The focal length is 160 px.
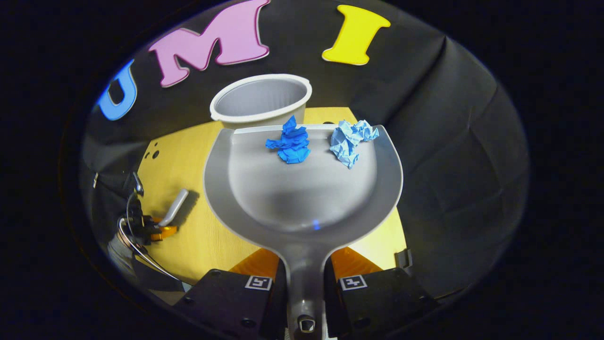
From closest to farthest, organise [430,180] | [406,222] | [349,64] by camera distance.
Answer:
[349,64]
[430,180]
[406,222]

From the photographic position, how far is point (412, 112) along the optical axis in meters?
0.482

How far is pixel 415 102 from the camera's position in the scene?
44.5 centimetres

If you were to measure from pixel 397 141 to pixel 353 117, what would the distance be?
0.836ft

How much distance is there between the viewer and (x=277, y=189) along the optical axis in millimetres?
166

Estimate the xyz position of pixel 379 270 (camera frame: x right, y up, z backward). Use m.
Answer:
(0.052, -0.075, -0.073)

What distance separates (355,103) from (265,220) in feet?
2.061

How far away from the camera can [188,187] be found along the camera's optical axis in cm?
42.3

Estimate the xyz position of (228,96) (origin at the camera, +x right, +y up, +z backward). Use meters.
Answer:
(-0.192, 0.226, -0.308)

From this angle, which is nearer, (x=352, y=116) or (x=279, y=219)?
(x=279, y=219)

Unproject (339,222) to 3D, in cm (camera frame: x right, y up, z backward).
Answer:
(3.8, -5.8, -14.7)

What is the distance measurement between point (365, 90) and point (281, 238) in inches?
24.21

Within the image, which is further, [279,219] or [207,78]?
[207,78]

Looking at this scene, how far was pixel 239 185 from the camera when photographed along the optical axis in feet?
0.536

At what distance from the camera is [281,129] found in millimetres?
177

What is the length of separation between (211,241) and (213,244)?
0.51 inches

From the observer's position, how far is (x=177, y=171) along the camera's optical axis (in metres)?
0.447

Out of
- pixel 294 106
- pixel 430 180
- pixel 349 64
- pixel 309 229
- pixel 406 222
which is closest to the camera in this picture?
pixel 309 229

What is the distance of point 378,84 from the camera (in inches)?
17.00

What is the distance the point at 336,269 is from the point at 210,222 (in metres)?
0.438

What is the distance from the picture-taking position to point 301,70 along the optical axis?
364mm

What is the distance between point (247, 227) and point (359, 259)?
0.103 meters

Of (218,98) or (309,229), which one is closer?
(309,229)
